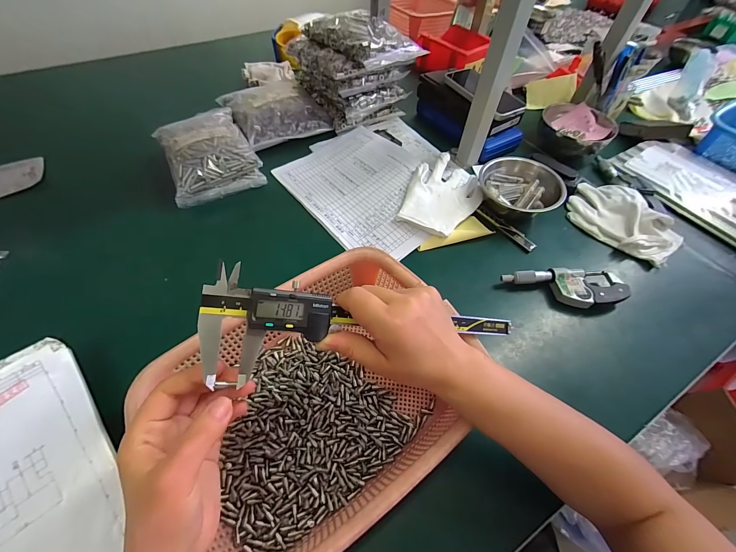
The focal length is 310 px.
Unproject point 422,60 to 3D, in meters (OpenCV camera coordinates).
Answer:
(0.141, -0.554, 0.808)

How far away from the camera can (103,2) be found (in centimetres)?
146.2

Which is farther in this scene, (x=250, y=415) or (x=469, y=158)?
(x=469, y=158)

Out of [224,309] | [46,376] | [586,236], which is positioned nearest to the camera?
[224,309]

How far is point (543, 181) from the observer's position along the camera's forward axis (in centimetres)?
50.4

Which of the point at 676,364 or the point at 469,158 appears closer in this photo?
the point at 676,364

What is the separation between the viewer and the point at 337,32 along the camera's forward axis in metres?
0.598

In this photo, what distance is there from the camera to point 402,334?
0.724 ft

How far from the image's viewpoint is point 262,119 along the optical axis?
614 millimetres

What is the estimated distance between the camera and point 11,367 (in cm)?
31.2

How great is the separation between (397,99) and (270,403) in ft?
2.049

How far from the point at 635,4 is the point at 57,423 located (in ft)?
3.222

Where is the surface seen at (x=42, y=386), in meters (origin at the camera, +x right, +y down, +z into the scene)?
(-0.321, 0.109, 0.310)

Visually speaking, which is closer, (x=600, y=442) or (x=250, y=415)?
(x=600, y=442)

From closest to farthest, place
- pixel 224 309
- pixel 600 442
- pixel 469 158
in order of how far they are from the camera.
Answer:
1. pixel 224 309
2. pixel 600 442
3. pixel 469 158

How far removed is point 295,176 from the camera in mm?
574

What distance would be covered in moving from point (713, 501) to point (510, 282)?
0.925 m

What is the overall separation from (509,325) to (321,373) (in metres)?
0.208

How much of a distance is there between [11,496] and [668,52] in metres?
1.602

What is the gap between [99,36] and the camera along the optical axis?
155.3 centimetres

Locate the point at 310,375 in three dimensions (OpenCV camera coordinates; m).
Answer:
(-0.063, 0.110, 0.349)

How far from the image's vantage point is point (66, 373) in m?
0.318

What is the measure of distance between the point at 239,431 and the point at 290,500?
0.082 metres
